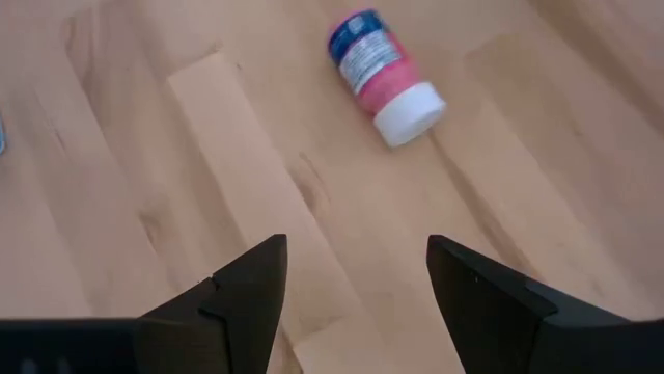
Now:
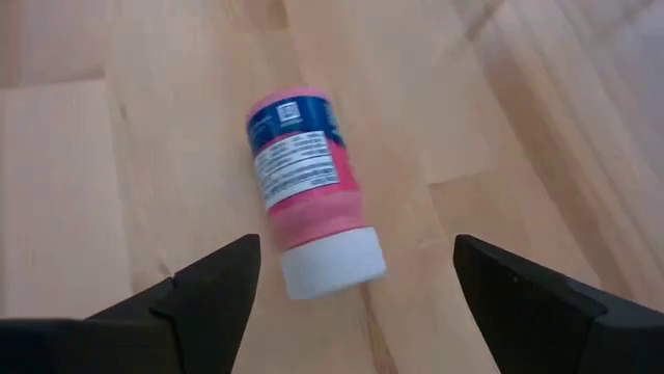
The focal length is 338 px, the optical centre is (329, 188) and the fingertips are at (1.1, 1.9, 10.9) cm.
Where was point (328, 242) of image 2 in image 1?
[401, 97]
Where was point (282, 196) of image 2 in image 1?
[366, 79]
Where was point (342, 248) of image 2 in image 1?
[412, 96]
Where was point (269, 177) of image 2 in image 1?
[354, 70]
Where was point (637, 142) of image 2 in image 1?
out of view
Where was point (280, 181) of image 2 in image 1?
[363, 69]
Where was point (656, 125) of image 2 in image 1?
out of view
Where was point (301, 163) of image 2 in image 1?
[373, 53]
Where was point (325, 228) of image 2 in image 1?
[398, 89]
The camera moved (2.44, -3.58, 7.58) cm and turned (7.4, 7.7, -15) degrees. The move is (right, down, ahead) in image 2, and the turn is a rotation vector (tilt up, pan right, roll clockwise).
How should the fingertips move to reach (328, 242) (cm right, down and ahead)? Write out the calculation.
In image 1: (401, 97)
Lens distortion: small
With the camera's turn undone = (401, 97) rotated by (-7.4, -7.7, 15) degrees = (368, 158)
Disparity in y = 158 - 242 = -84 px
Pixels from centre = 158 - 188 = -30 px
Depth = (focal length × move down - pixels from centre × move ahead) / disparity = (338 × (-3.58) - (-30) × 7.58) / (-84) = (-1210.04 - (-227.4)) / (-84) = -982.64 / (-84) = 11.7 cm
Right of the camera = (x - centre x) × depth / focal length = (328 - 329) × 11.7 / 338 = 0.0 cm
Down from the camera = (y - centre y) × depth / focal length = (242 - 188) × 11.7 / 338 = 1.9 cm
Offset = (right, down, depth) - fingertips = (0.0, 1.9, 11.7) - (1.1, 1.9, 10.9) = (-1.1, 0.0, 0.8) cm
Between the fingers? maybe
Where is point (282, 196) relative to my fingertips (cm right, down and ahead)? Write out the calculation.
In image 1: (366, 79)
Lens distortion: small
With the camera's turn undone = (366, 79) rotated by (-7.4, -7.7, 15) degrees = (341, 133)
Disparity in y = 133 - 196 = -63 px
Pixels from centre = 133 - 188 = -55 px
Depth = (focal length × move down - pixels from centre × move ahead) / disparity = (338 × (-3.58) - (-55) × 7.58) / (-63) = (-1210.04 - (-416.9)) / (-63) = -793.14 / (-63) = 12.6 cm
Right of the camera = (x - centre x) × depth / focal length = (282 - 329) × 12.6 / 338 = -1.8 cm
Down from the camera = (y - centre y) × depth / focal length = (196 - 188) × 12.6 / 338 = 0.3 cm
Offset = (right, down, depth) - fingertips = (-1.8, 0.3, 12.6) - (1.1, 1.9, 10.9) = (-2.9, -1.6, 1.7) cm
Between the fingers? no
